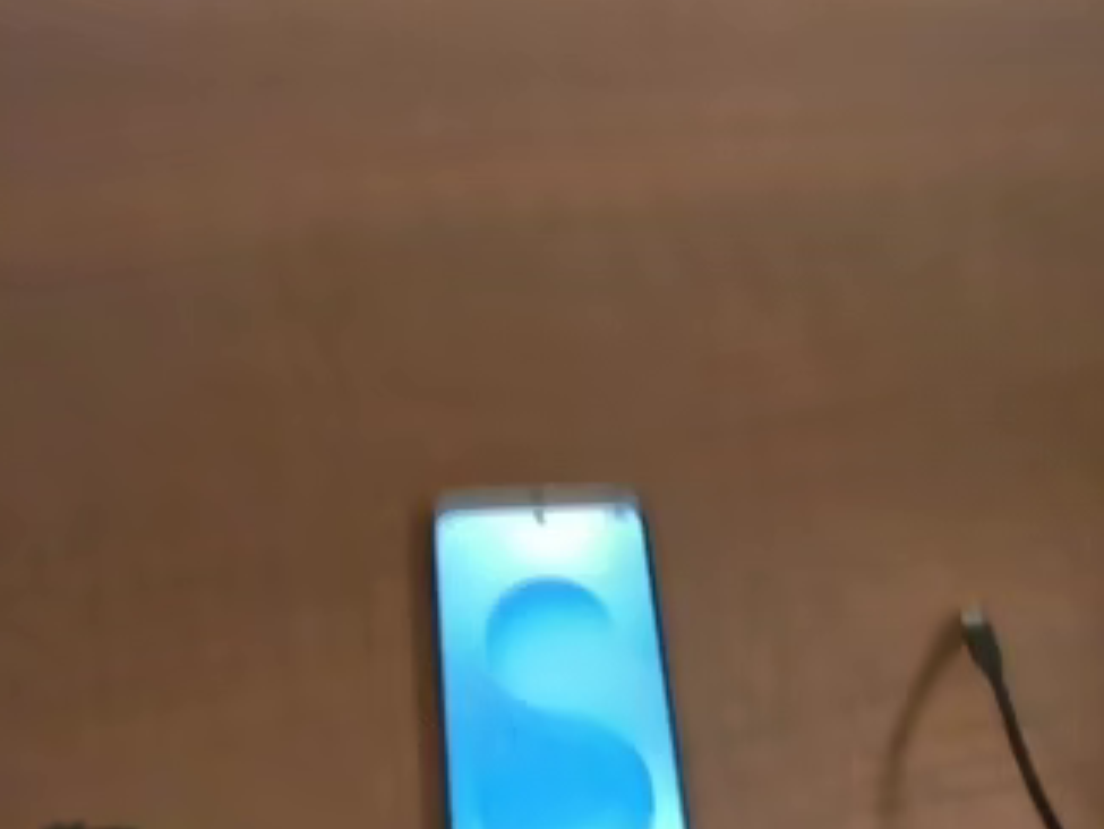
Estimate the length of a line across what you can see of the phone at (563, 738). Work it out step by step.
True size ≈ 7.3 cm
Edge pixels: (446, 751), (673, 727)
Size in pixels = √((673 - 446)² + (751 - 727)²) = 228 px
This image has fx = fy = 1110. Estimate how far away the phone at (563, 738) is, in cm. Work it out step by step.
Distance from the camera = focal length · true size / size in pixels = 1110 · 7.3 / 228 = 35.5 cm
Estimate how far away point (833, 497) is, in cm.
42.5
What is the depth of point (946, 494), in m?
0.438
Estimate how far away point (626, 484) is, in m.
0.406
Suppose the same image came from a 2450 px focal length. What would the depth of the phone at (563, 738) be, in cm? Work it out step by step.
Distance from the camera = focal length · true size / size in pixels = 2450 · 7.3 / 228 = 78.4 cm
